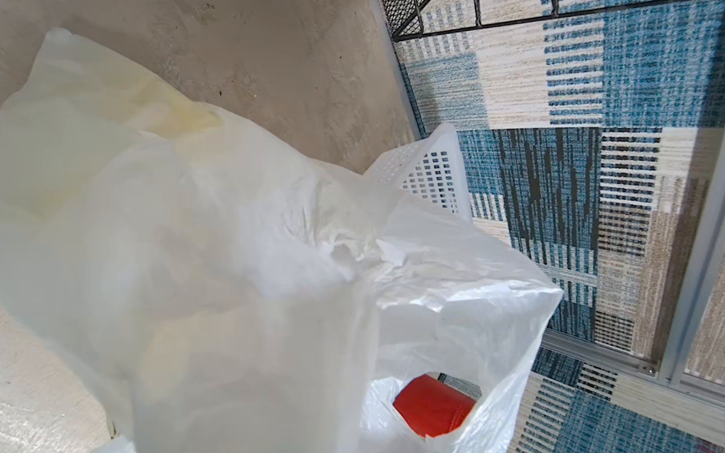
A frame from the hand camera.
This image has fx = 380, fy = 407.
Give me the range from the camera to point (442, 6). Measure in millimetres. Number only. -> 558
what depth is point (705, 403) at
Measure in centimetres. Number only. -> 83.6
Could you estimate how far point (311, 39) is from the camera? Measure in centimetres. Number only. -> 47.3
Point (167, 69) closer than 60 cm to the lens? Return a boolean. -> True
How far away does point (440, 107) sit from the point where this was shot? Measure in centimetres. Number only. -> 68.2
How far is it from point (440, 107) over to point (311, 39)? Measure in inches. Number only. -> 11.2
